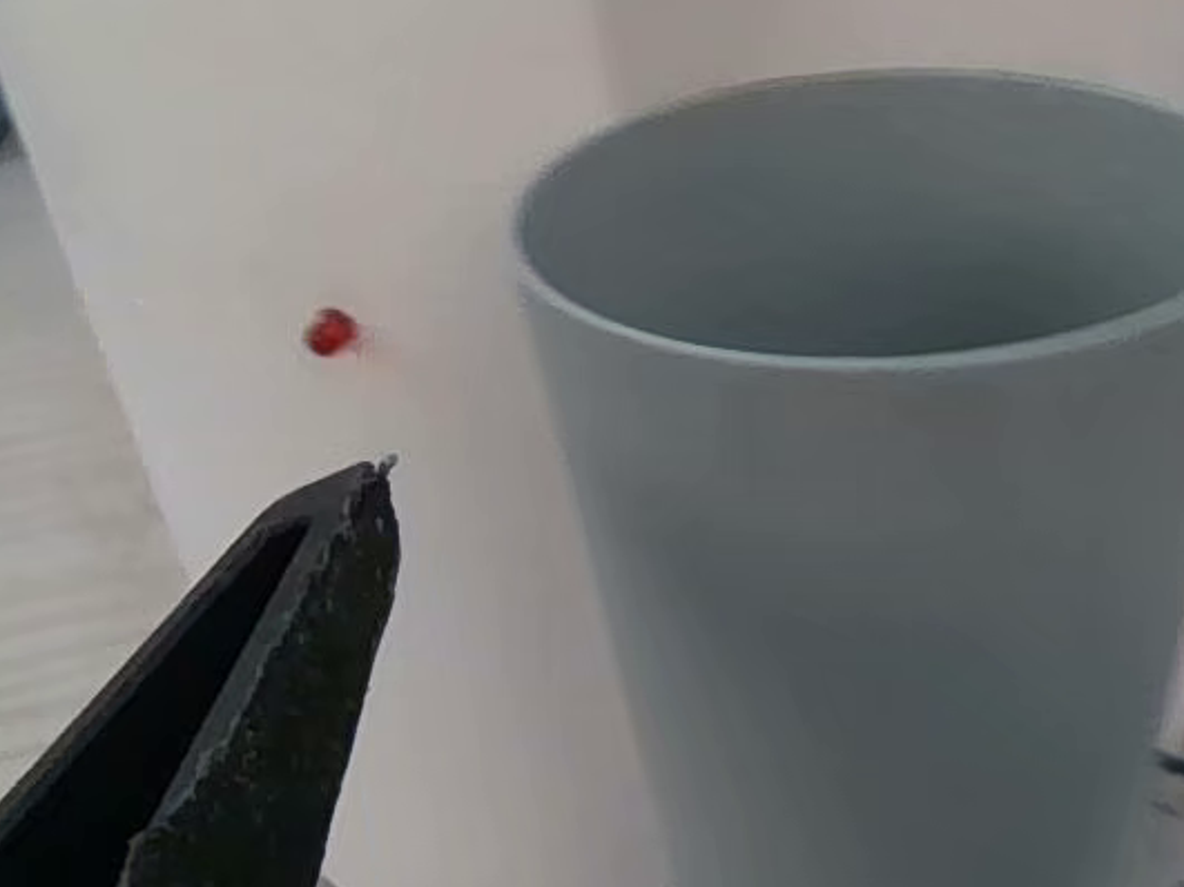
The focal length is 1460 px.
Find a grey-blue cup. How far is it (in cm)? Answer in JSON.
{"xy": [899, 279], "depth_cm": 18.6}
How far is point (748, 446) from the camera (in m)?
0.125
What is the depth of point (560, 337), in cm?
13.3
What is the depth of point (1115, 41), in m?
0.200
